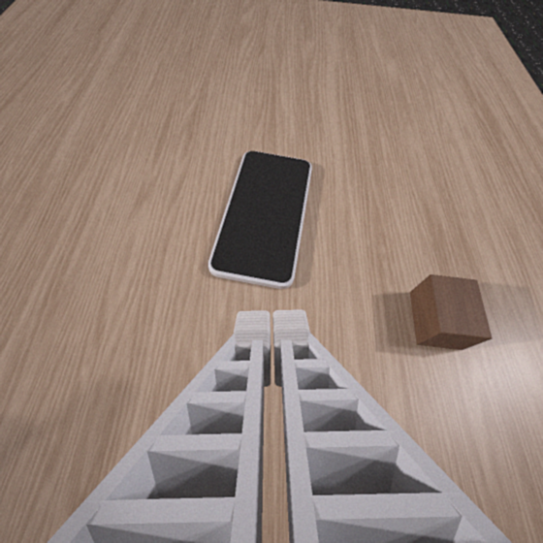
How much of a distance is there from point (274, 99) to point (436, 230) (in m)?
0.240

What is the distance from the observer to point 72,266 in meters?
0.238

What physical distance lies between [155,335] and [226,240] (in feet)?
0.302

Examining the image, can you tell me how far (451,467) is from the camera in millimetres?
189

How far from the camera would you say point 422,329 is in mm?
219

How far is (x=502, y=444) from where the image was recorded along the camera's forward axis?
197 mm

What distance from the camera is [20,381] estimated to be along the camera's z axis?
19.7 cm

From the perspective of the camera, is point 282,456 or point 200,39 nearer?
point 282,456

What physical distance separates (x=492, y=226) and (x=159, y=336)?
0.315 m

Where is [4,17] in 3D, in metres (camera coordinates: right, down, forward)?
(-0.365, -0.347, 0.407)

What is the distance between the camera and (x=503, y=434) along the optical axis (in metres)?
0.200

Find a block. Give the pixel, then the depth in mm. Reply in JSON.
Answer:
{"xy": [449, 313], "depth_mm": 203}

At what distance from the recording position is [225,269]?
0.776ft

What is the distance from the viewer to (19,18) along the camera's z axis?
1.339 feet

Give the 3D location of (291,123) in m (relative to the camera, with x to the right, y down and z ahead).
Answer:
(0.023, -0.169, 0.339)

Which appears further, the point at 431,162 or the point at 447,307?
the point at 431,162

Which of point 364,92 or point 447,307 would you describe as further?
point 364,92

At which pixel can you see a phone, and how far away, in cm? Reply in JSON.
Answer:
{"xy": [263, 221], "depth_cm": 26.1}

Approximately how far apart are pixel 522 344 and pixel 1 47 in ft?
2.130
